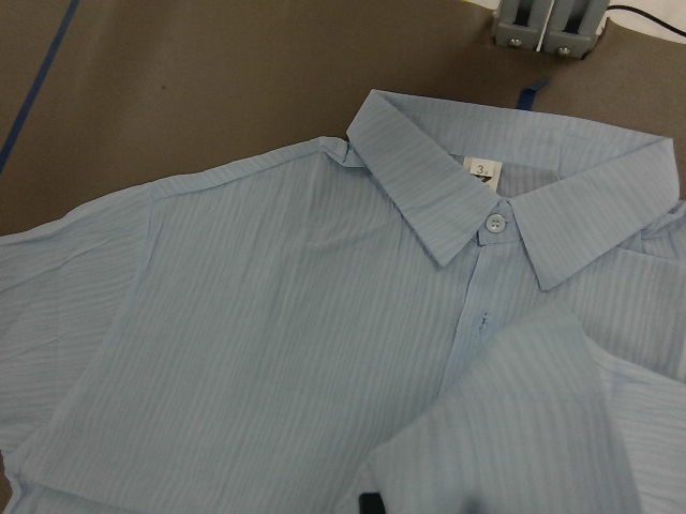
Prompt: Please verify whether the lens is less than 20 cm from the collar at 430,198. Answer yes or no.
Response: no

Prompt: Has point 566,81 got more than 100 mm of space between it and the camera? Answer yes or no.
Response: yes

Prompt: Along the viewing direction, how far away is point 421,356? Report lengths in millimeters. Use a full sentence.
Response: Along the camera's viewing axis, point 421,356 is 318 mm out.

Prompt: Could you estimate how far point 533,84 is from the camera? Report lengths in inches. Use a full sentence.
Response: The camera sees point 533,84 at a depth of 13.6 in.

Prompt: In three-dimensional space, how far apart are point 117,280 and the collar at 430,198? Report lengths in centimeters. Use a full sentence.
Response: In the real scene, point 117,280 and the collar at 430,198 are separated by 23.8 cm, point to point.

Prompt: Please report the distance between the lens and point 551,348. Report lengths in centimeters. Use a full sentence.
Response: Point 551,348 has a depth from the camera of 24.1 cm.

